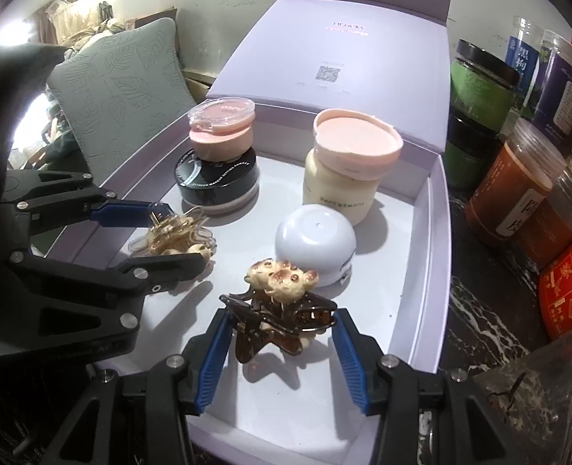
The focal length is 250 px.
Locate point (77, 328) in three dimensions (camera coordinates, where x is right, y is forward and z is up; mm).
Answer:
(-75, 59, -33)

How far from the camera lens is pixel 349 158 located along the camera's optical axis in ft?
0.42

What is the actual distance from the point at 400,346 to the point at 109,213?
189 millimetres

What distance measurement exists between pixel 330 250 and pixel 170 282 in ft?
0.29

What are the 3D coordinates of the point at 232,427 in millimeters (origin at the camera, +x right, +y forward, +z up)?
(-29, 101, -107)

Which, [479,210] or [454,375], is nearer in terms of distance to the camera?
[454,375]

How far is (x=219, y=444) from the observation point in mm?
66

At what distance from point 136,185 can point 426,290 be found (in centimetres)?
21.9

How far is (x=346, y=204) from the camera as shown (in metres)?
0.16

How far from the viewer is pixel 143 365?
4.73 inches

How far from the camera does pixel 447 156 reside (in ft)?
0.67

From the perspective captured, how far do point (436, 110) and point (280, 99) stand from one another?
13.7 centimetres

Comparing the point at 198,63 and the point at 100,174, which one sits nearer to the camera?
the point at 100,174

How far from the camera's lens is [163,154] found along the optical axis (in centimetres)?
18.9

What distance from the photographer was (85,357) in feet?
0.19

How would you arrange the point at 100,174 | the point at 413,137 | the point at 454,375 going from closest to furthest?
the point at 454,375 < the point at 413,137 < the point at 100,174

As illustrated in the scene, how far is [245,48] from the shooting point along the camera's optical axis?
0.701 ft

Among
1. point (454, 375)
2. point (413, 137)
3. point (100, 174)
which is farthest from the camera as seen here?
point (100, 174)

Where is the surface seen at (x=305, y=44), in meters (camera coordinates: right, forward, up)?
(0.021, 0.197, 0.195)

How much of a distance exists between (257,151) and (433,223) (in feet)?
0.58

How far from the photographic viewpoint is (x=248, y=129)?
17.5cm

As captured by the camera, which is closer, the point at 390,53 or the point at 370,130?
the point at 370,130

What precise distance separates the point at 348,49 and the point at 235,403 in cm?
30.0
